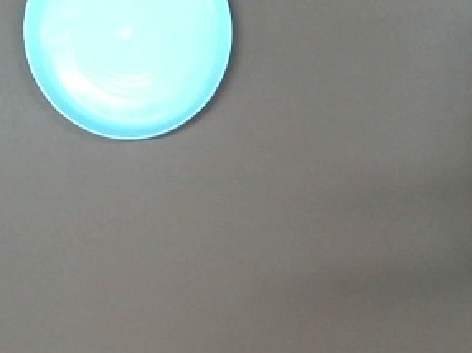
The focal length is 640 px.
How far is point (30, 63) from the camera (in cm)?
57.0
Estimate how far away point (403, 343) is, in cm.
62.5
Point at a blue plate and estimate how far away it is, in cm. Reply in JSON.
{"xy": [127, 32], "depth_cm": 57.5}
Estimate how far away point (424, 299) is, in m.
0.617
